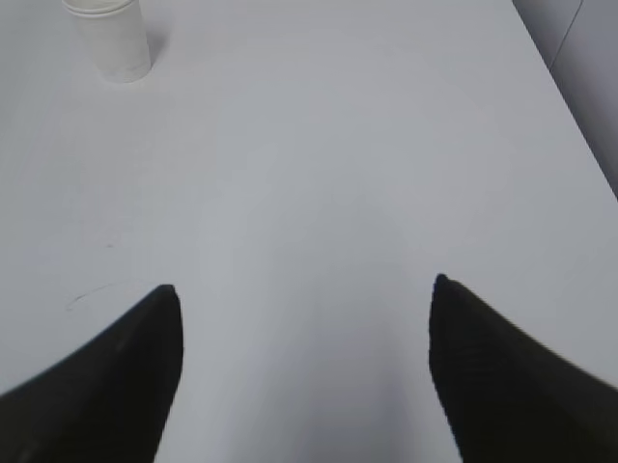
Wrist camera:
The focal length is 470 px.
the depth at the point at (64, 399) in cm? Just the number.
7.4
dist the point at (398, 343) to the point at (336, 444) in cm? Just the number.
7.9
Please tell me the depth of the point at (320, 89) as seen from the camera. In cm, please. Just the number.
50.2
